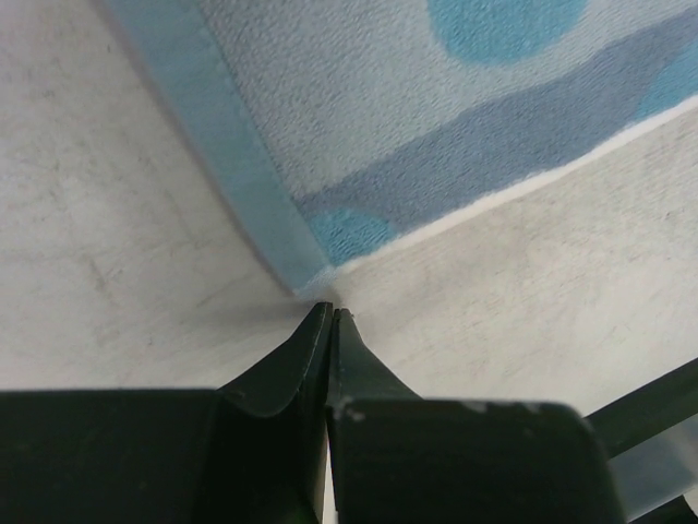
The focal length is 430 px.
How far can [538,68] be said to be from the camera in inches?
4.68

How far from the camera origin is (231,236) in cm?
12.0

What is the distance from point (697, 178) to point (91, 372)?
240mm

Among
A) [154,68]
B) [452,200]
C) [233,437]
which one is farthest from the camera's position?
[452,200]

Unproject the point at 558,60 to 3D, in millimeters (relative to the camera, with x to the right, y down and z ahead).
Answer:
(60, -58, 120)

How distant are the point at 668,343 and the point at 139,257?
12.39 inches

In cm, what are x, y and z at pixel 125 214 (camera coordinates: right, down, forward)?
(-5.5, -1.3, 10.6)

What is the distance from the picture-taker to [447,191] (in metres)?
0.136

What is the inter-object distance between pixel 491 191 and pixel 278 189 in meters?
0.071

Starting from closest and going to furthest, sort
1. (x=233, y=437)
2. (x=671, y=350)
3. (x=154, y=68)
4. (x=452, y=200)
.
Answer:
(x=233, y=437) < (x=154, y=68) < (x=452, y=200) < (x=671, y=350)

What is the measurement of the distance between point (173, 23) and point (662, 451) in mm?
589

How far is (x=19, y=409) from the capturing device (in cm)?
3.2

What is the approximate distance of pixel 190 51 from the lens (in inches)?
3.51

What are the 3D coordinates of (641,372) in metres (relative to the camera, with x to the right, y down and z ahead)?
(0.205, 0.073, 0.294)

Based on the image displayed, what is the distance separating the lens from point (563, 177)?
149 mm

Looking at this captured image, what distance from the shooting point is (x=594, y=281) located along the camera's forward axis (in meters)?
0.199

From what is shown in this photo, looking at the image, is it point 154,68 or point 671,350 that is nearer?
point 154,68

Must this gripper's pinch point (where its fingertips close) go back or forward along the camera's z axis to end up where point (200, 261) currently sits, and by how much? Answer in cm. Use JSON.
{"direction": "back", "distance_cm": 2.8}

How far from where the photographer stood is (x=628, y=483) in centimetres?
50.4

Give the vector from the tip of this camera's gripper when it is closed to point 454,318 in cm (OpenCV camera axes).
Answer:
(5.0, 0.4, 3.0)

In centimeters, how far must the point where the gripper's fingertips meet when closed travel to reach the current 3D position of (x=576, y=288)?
12.2

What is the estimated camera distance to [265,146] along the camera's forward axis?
0.107m

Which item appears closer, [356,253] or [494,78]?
[494,78]

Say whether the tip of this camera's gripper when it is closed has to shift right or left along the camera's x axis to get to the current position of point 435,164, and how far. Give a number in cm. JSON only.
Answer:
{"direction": "right", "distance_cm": 3.2}

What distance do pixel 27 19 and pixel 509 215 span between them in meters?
0.141

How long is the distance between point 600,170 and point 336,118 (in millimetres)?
104

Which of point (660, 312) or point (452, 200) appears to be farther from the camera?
point (660, 312)
